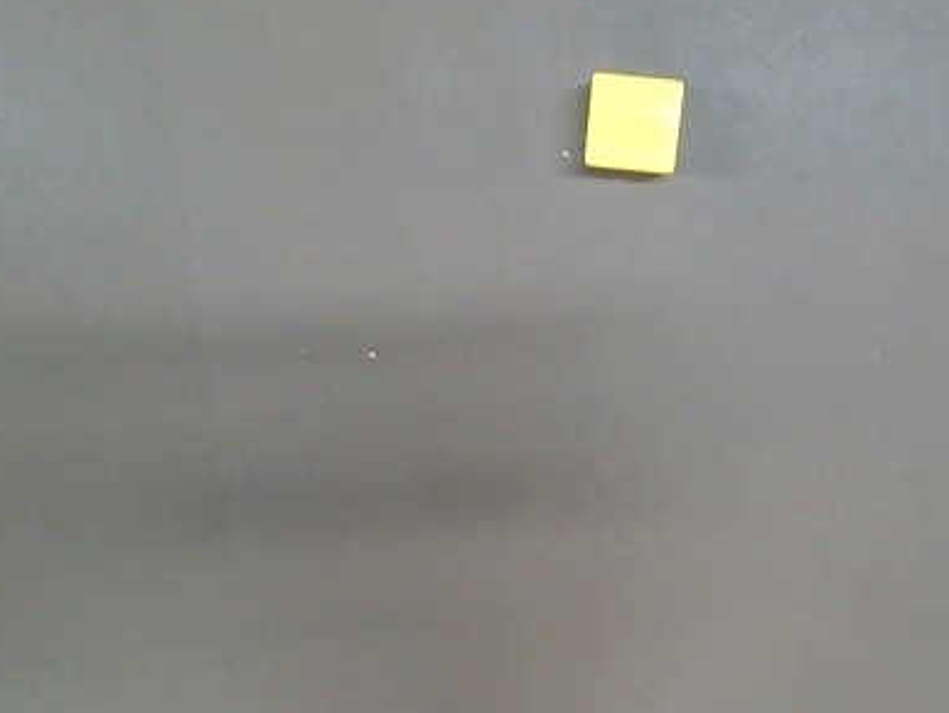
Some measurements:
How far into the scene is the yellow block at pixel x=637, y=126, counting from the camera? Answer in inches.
20 in.
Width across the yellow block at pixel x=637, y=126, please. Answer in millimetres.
51 mm.
